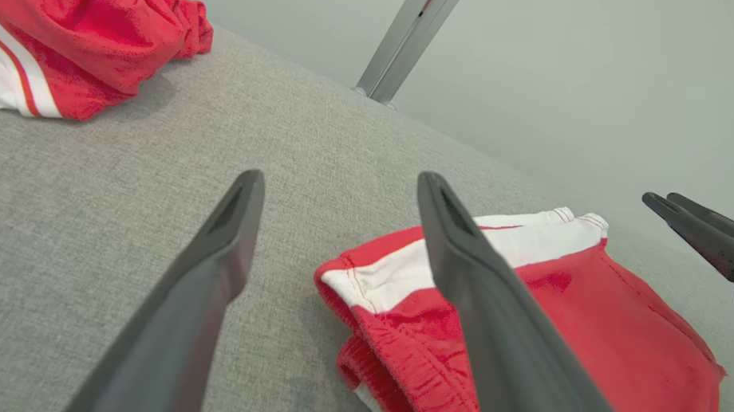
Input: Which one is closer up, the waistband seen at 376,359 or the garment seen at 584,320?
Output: waistband
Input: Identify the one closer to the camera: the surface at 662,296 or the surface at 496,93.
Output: surface at 662,296
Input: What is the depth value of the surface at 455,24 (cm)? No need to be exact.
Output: 64
